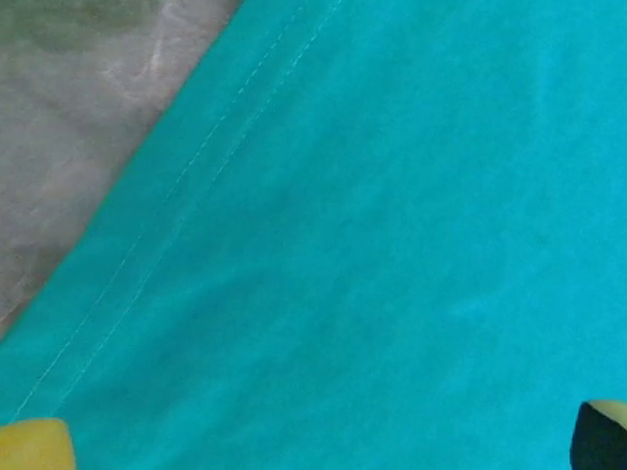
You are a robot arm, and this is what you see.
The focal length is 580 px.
Q: Give the 3D distance separating the spot at column 535, row 372 and the stitched hem at column 219, row 137. No need to be exact. Reply in plain English.
A: In the real scene, the spot at column 535, row 372 and the stitched hem at column 219, row 137 are separated by 4 inches, point to point.
Q: Depth to the stitched hem at column 219, row 137, please. No need to be exact. Reply in plain English.
A: In this image, the depth of the stitched hem at column 219, row 137 is roughly 5 inches.
Q: Is it the spot at column 495, row 178 or the spot at column 44, row 329 that's closer to the camera? Reply in plain English.
A: Of the spot at column 495, row 178 and the spot at column 44, row 329, the camera is closer to the spot at column 44, row 329.
Q: What's the distance to the spot at column 516, row 458 from the camera position? No need to be exact. Reply in plain English.
A: In this image, the depth of the spot at column 516, row 458 is roughly 7 inches.
